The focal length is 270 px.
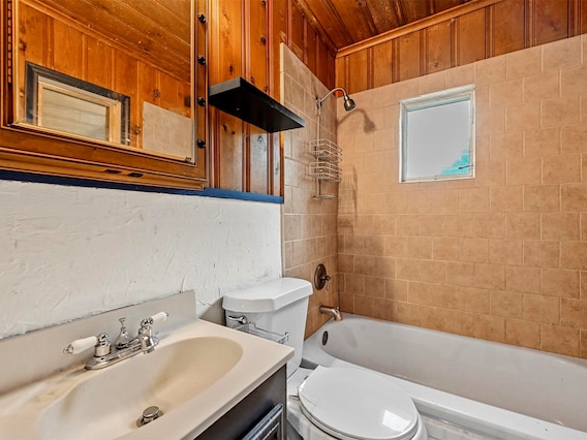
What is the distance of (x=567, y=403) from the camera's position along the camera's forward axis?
4.71 feet

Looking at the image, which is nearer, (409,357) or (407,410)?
(407,410)

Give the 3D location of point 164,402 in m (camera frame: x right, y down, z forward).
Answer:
(-0.38, 0.54, 0.82)

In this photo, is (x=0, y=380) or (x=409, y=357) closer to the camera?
(x=0, y=380)

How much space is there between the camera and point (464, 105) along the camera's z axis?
6.18 ft

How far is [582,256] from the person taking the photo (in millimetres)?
1508

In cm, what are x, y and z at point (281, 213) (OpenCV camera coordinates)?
(-7, -4, 158)

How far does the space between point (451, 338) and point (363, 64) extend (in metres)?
2.12

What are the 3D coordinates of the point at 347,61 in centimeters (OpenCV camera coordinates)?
(45, -130, 224)

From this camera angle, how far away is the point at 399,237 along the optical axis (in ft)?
6.68

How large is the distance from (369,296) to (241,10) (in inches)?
79.7

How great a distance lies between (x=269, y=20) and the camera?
1544 millimetres

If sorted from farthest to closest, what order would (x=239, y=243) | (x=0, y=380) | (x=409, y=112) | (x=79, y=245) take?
(x=409, y=112) > (x=239, y=243) > (x=79, y=245) > (x=0, y=380)

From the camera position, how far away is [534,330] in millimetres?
1628

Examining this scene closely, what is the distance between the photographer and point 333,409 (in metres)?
1.01

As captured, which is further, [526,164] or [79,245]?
[526,164]

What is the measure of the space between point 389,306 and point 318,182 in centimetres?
109

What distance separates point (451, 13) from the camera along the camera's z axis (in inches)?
71.9

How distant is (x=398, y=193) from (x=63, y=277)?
75.9 inches

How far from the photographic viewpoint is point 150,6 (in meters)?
0.97

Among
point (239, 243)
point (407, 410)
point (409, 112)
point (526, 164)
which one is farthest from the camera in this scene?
point (409, 112)

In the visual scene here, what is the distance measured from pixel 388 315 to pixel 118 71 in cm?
213

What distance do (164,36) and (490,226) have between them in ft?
6.58
